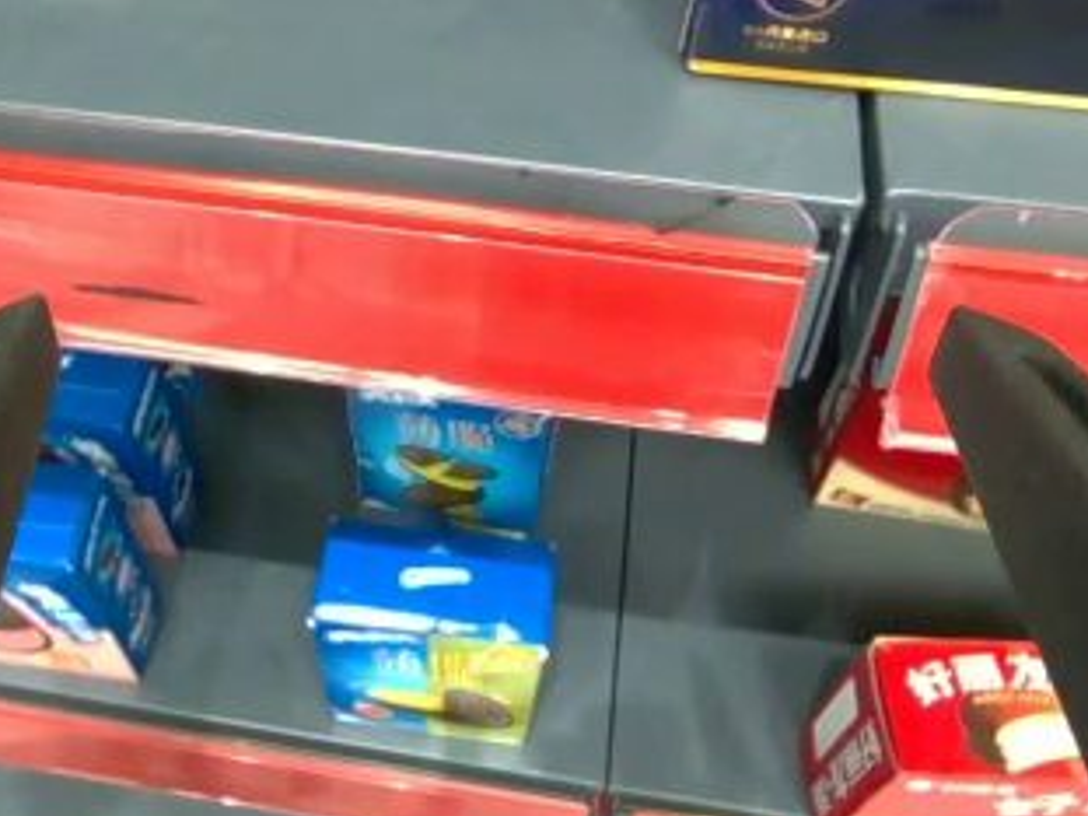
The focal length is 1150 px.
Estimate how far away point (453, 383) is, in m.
0.230
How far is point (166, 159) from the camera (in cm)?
22.0
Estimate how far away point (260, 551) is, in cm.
62.1
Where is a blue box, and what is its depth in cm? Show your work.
Pixel: (432, 618)
Edge pixels: (313, 616), (545, 645)
Size in pixels = sqrt((545 - 313)^2 + (645 - 616)^2) = 234 px
Physical size ≈ 9.7 cm
Distance from the camera = focal length * physical size / size in pixels = 1150 * 9.7 / 234 = 47.7 cm
